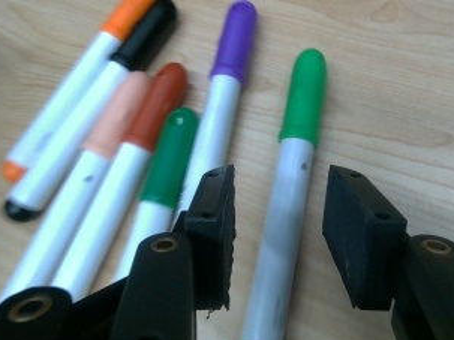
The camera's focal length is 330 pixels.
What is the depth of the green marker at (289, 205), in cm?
13.8
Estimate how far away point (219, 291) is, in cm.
7.9
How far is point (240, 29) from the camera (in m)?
0.157
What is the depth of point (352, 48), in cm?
16.1
